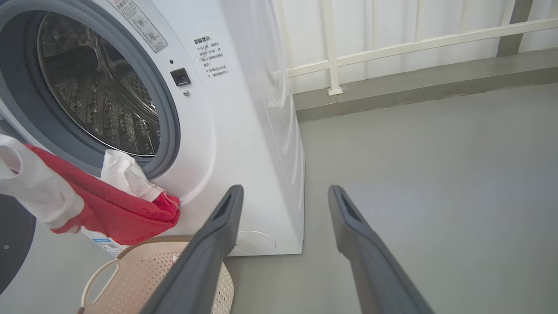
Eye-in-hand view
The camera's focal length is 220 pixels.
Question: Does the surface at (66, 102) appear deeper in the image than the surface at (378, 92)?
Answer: Nope

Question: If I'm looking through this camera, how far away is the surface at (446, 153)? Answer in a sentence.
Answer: The range from the camera to the surface at (446, 153) is 65.6 centimetres.

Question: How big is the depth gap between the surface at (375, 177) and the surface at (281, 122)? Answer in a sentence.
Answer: The surface at (375, 177) is farther from the camera than the surface at (281, 122) by 21.1 centimetres.

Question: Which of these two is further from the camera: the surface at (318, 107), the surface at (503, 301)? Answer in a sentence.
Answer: Of the two, the surface at (318, 107) and the surface at (503, 301), the farther is the surface at (318, 107).

